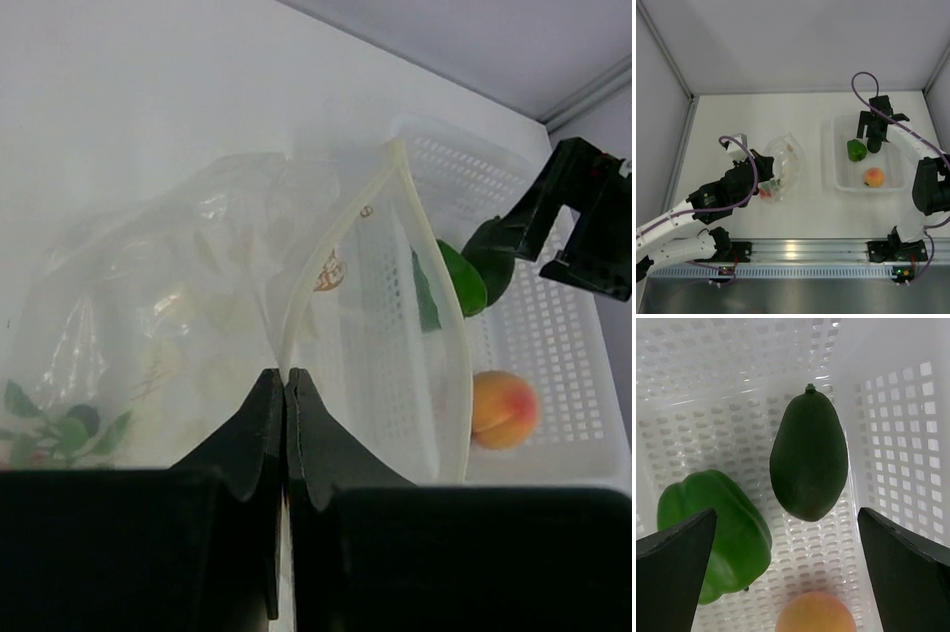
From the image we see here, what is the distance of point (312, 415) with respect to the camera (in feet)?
0.346

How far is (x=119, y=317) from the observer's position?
37.0 cm

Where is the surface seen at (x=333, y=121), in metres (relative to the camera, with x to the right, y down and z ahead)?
(0.019, -0.222, 0.589)

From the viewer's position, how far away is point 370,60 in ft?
2.189

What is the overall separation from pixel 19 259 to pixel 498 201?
1.677 ft

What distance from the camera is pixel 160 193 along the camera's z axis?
43.6 centimetres

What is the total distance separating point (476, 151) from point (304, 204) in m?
0.192

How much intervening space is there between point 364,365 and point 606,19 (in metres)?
0.611

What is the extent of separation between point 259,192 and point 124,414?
0.240 meters

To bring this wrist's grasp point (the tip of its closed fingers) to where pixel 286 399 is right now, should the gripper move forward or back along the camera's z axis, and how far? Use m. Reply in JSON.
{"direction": "back", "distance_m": 0.031}

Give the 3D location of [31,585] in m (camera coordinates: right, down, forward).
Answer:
(-0.017, 0.016, 0.029)

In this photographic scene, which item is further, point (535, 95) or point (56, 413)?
point (535, 95)

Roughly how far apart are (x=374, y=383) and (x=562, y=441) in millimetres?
218

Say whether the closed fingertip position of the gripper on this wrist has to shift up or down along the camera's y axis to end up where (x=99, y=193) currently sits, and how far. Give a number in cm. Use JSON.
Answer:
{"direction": "up", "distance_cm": 11.8}

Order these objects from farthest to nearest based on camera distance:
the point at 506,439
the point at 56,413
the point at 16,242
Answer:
the point at 506,439
the point at 16,242
the point at 56,413

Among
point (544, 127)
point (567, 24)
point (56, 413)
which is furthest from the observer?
point (544, 127)

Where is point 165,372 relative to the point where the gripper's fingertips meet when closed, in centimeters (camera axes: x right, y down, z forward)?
(-10.3, 2.2, 22.7)

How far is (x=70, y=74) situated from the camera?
424 millimetres

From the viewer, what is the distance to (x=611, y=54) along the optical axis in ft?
2.564

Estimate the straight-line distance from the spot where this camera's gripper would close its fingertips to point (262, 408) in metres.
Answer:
0.040

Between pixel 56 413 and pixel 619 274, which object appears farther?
pixel 619 274

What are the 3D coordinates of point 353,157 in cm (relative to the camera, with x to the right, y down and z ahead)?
(4.1, -17.9, 58.4)

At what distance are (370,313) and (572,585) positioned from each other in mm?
481

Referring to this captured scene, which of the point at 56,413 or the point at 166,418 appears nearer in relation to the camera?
the point at 56,413

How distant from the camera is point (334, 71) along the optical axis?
0.620m

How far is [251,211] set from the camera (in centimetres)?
46.3

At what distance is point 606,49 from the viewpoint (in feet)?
2.522
